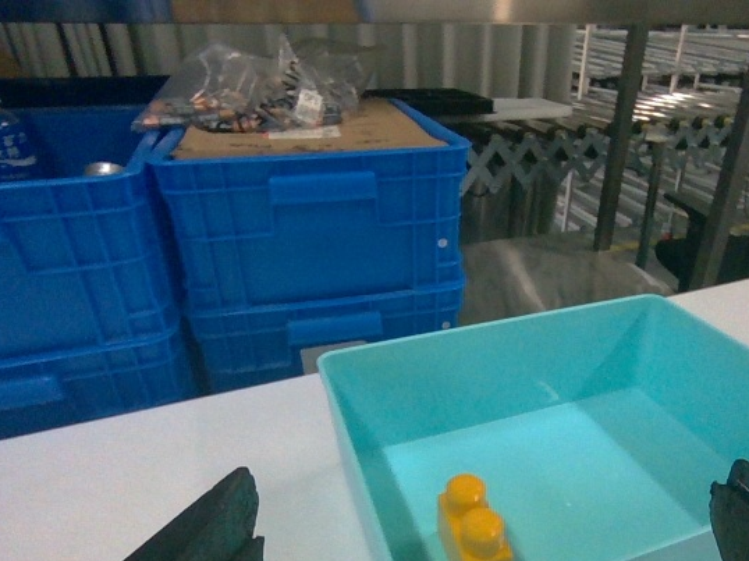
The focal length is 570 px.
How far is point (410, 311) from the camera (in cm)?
66.0
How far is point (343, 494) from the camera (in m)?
0.432
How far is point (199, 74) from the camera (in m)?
0.682
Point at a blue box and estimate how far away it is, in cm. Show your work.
Location: (316, 226)
Edges: (175, 224), (458, 191)
Span in the image = √((458 − 175)² + (224 − 191)²) = 285 px
True span ≈ 29.2 cm
Distance = focal length × true span ÷ span in the image = 570 × 29.2 ÷ 285 = 58.4 cm
